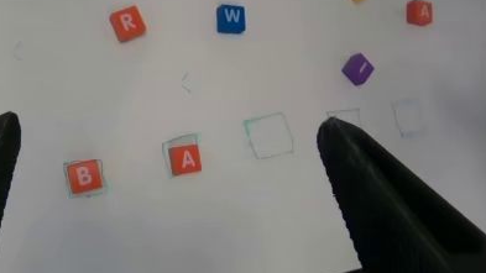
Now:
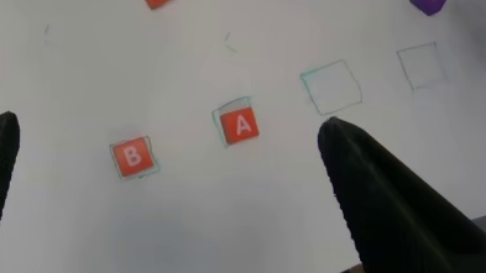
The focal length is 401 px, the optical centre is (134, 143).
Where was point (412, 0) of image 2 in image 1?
[343, 70]
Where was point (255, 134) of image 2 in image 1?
[198, 169]
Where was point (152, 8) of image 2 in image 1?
[121, 41]
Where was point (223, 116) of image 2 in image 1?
[171, 149]
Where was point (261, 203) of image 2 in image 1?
[196, 232]
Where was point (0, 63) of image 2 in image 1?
out of view
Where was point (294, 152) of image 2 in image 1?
[231, 190]
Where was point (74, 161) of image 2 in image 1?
[29, 174]
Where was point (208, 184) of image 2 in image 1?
[150, 210]
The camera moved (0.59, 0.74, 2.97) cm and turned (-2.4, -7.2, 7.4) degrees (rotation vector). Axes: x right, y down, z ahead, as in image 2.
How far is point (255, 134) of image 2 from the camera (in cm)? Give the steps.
Same point in image 1: (198, 169)
Lens distortion: small
With the camera's turn undone = (198, 169) rotated by (2.4, 7.2, -7.4) degrees = (253, 141)
Shift in y = 141 - 134 = 7 px, too small to triangulate
Depth ~ 39.9 cm
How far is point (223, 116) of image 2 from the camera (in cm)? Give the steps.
Same point in image 1: (171, 149)
Lens distortion: small
With the camera's turn undone = (171, 149) rotated by (2.4, 7.2, -7.4) degrees = (222, 124)
Shift in y = 124 - 116 = 8 px, too small to triangulate
Depth ~ 39.8 cm
